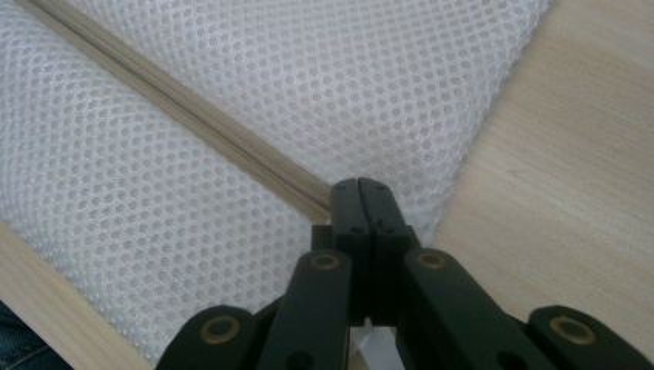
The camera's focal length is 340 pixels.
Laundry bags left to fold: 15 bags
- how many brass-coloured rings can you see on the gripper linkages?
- Four rings.
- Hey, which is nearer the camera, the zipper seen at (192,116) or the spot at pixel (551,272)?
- Should be the spot at pixel (551,272).
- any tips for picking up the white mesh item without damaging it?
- Pinch a fold of the mesh gently and lift slowly so the fabric doesn't snag or tear.
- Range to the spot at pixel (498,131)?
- It's roughly 0.112 metres from the lens.
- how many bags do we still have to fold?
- There are 15 bags left to fold.
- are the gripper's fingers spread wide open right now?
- No, the fingers are closed together.
